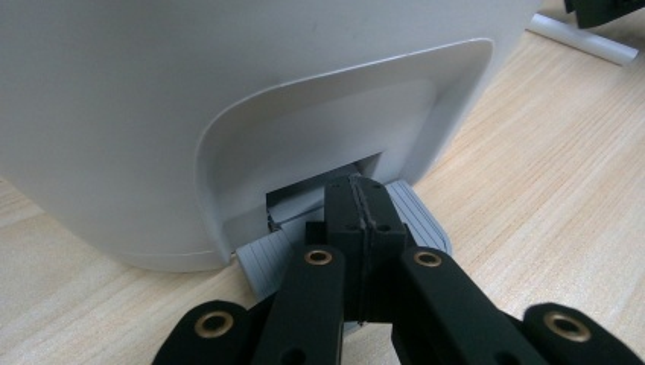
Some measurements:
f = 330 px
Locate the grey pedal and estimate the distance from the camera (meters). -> x=422, y=218, 0.100 meters
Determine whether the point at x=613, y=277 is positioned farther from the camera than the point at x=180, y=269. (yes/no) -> yes
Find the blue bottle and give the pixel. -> I can't answer that: there isn't a blue bottle in the photo.
